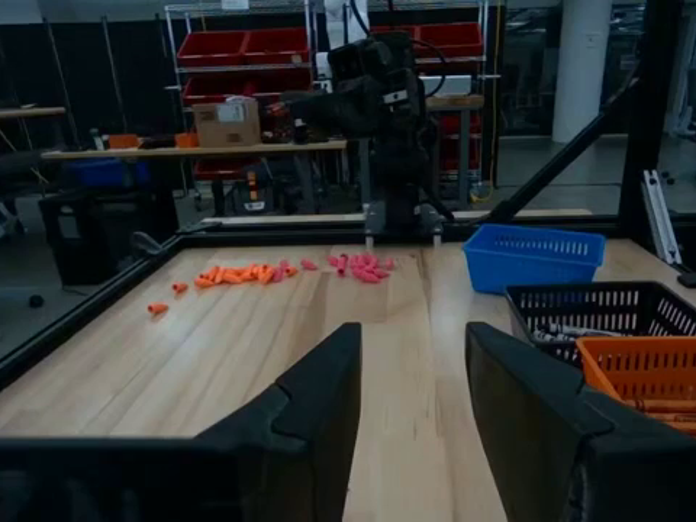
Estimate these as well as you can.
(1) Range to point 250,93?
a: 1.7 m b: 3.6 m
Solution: b: 3.6 m
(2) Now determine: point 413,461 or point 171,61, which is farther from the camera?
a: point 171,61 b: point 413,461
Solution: a: point 171,61
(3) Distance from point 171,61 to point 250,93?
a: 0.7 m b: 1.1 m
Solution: b: 1.1 m
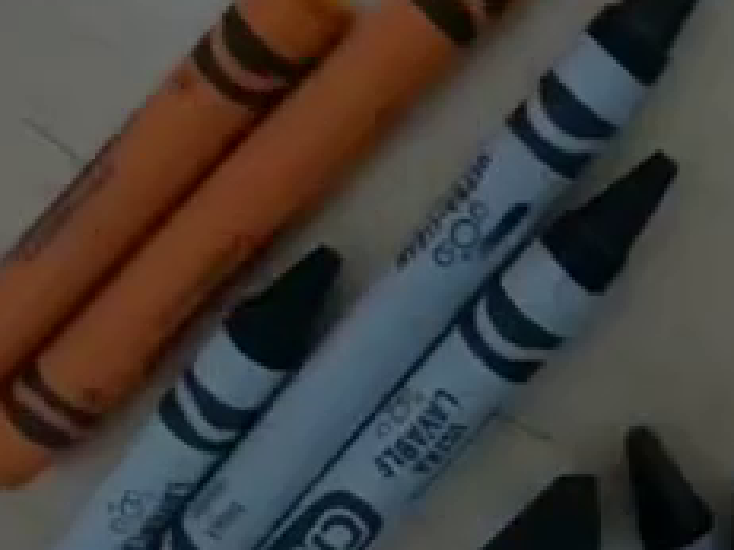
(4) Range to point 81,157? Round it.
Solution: 0.1 m
